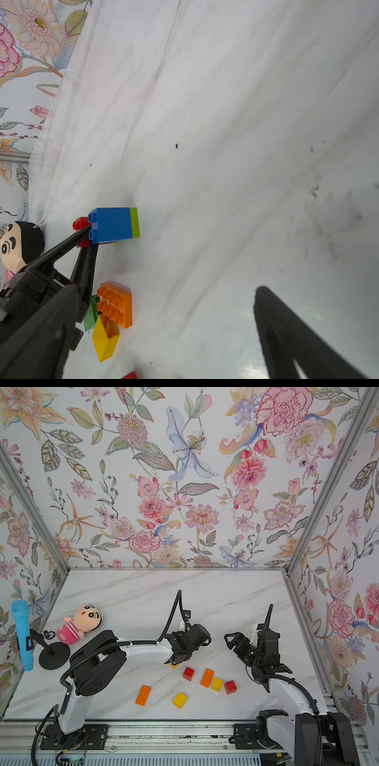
**Question:** How far forward must the end effector still travel before its fingertips come level with the orange brick seen at (x=118, y=303)? Answer in meters. A rough figure will do.
**Answer:** Roughly 0.09 m

**Question:** Sideways and up-down adjustment to point the claw at the orange brick seen at (x=118, y=303)? Answer in meters. A rough figure will do.
**Answer:** 0.05 m left, then 0.13 m down

